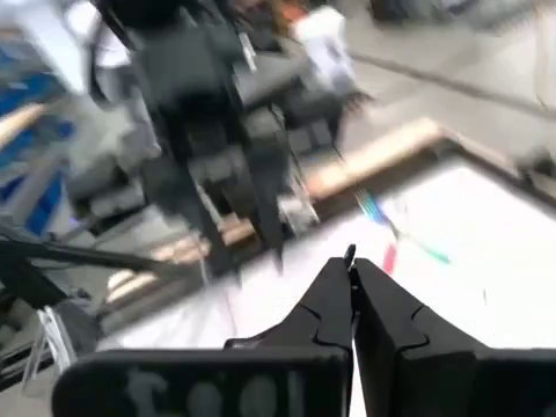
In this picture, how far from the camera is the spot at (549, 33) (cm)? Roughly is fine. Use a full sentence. The z-distance from the camera to the spot at (549, 33) is 282 centimetres.
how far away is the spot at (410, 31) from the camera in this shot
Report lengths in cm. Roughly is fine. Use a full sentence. The spot at (410, 31) has a depth from the camera of 418 centimetres.
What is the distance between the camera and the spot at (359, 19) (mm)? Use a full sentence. The spot at (359, 19) is at a depth of 5229 millimetres.
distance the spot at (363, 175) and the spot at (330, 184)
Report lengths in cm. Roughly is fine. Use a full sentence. From the spot at (363, 175) to the spot at (330, 184) it is 7 centimetres.
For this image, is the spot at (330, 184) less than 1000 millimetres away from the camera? yes
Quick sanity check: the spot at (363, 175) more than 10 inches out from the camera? yes
